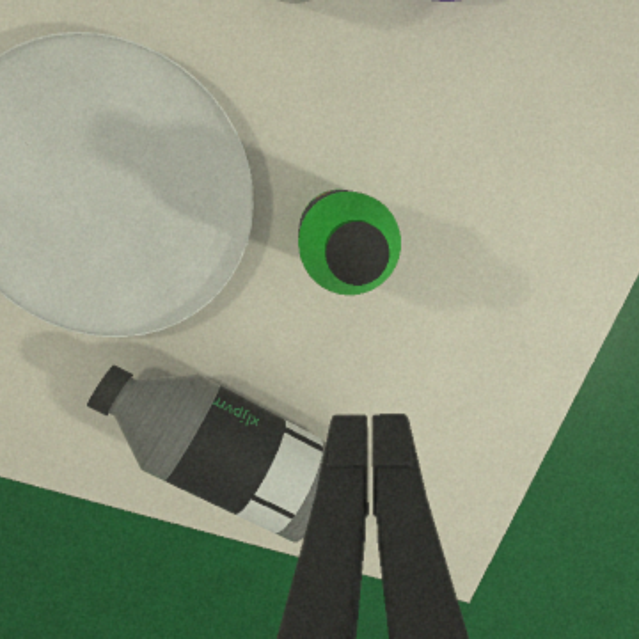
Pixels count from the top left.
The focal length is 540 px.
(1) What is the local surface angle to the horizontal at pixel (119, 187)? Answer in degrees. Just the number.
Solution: 0
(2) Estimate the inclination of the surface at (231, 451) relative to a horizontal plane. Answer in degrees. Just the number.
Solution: 27
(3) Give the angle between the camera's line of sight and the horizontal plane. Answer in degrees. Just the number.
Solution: 75
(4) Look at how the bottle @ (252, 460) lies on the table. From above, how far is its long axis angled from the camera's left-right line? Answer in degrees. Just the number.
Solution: 32
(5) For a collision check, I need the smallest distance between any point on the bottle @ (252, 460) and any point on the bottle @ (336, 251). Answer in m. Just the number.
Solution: 0.100
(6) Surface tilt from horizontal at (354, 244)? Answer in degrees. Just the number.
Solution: 0
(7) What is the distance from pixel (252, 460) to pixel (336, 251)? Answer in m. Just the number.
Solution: 0.156
